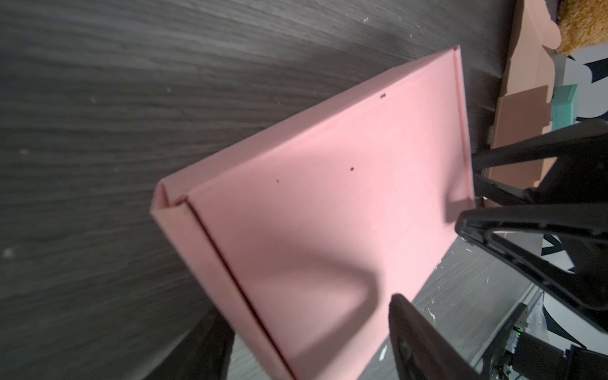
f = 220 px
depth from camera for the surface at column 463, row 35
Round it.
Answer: 19 centimetres
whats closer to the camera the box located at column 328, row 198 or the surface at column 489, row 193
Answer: the box located at column 328, row 198
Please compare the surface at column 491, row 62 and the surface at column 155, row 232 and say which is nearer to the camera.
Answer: the surface at column 155, row 232
